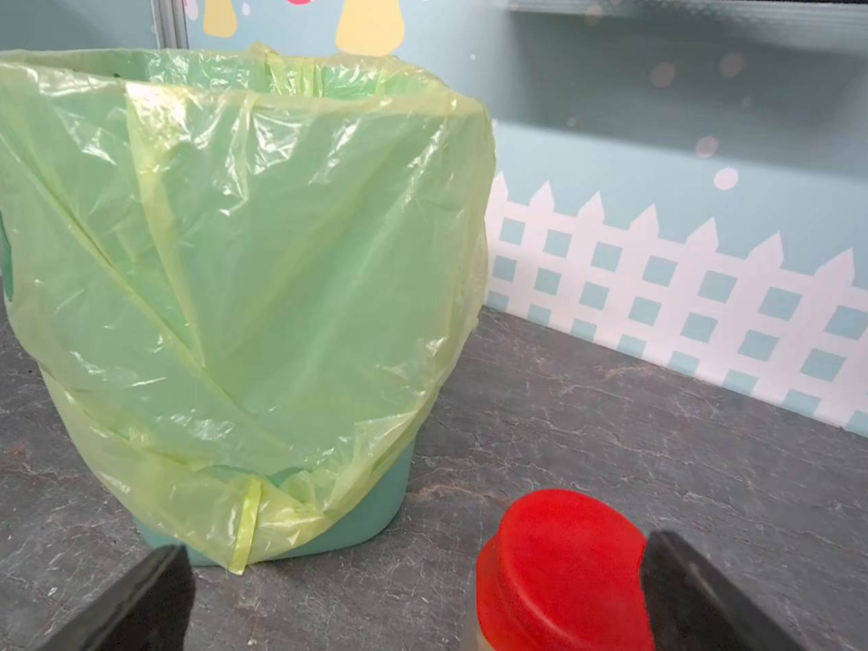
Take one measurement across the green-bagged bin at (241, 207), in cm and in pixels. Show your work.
Physical size: about 30.5 cm
Opposite edges: (221, 53), (231, 569)
Size in pixels = sqrt((231 - 221)^2 + (569 - 53)^2) = 516 px
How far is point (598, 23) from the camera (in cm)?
49.4
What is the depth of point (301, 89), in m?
0.338
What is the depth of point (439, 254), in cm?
19.7
